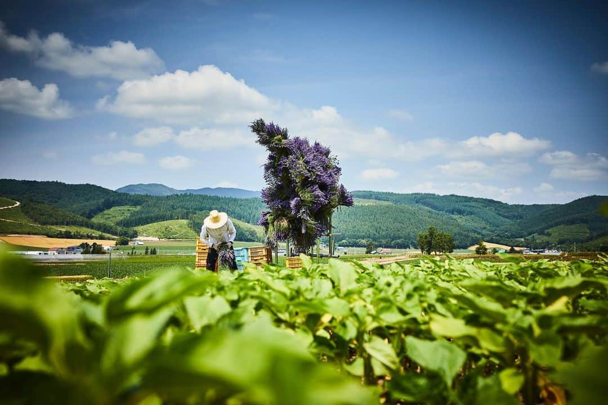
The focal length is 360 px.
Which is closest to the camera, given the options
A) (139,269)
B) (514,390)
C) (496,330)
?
(514,390)

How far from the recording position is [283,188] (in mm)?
15414

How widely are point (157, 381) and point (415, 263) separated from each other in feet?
10.6

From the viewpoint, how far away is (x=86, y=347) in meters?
0.61

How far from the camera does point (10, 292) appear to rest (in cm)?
45

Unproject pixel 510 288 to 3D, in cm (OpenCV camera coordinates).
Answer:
(69, 29, 120)

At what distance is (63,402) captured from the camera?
475 millimetres

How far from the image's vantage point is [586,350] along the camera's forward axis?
792 mm

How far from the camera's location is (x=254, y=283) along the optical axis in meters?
1.63

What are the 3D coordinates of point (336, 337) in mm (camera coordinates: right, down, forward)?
(104, 426, 1137)

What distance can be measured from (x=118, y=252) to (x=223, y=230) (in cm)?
7589

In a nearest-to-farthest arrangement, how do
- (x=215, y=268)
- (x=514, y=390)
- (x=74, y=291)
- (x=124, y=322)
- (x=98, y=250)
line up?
(x=124, y=322)
(x=514, y=390)
(x=74, y=291)
(x=215, y=268)
(x=98, y=250)

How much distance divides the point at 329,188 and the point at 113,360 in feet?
48.9

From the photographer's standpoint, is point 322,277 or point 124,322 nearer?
point 124,322

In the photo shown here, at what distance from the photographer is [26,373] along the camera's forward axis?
2.02 feet

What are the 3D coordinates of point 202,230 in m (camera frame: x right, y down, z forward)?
(-2.84, 0.78, 10.07)

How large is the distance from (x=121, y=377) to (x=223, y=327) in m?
0.38

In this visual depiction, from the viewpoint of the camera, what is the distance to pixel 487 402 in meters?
0.74

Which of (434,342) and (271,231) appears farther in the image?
(271,231)

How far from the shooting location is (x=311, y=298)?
123 centimetres

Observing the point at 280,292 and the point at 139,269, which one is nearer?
the point at 280,292

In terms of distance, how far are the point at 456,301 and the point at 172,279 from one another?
1.08 meters

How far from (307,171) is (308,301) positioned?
44.3 ft
